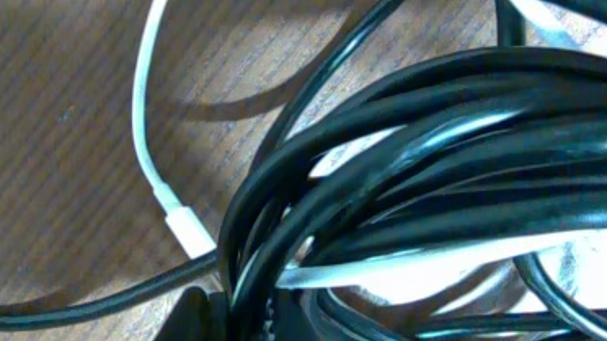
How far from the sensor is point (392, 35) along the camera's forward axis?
5.56 inches

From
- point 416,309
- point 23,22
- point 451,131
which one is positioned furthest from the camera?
point 416,309

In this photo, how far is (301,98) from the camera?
0.451 ft

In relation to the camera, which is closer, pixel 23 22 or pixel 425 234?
pixel 425 234

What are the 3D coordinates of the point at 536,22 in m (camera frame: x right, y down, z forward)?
(0.059, -0.038, 0.141)

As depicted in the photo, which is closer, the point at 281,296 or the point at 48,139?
the point at 281,296

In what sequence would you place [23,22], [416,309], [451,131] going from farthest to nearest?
[416,309] > [23,22] > [451,131]

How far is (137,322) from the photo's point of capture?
0.14 meters

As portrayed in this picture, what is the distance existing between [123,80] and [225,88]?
0.03 metres

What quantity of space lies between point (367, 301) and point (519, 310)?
4.2 cm

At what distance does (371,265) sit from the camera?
9.2cm

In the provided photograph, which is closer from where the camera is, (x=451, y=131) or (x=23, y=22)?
(x=451, y=131)

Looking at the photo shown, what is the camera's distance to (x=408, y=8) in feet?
0.46

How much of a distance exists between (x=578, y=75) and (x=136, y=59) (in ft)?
0.32

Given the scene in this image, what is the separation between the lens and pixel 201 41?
135 mm

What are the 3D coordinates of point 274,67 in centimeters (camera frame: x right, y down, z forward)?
(-0.8, -2.7, 13.8)

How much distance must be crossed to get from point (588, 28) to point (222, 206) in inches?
4.23

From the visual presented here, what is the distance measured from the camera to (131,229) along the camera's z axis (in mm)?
139

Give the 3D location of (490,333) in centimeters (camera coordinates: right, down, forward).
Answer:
(4.9, 4.3, 14.9)

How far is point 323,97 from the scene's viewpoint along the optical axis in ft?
0.46

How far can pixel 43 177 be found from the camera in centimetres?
13.4

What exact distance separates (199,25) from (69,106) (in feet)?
0.13
